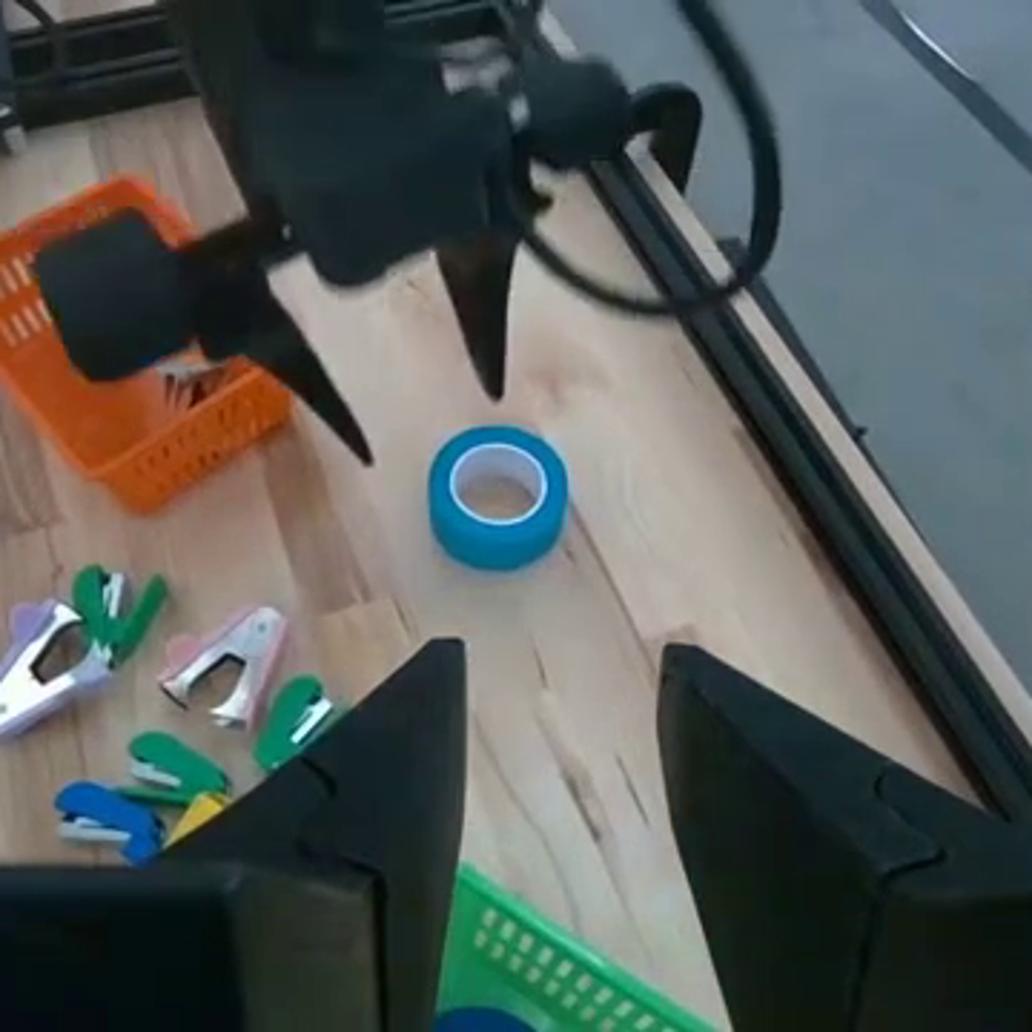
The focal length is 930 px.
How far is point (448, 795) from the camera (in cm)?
8.6
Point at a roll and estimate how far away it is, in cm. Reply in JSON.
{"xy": [500, 494], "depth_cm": 42.3}
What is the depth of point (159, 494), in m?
0.418
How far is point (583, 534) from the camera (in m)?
0.420
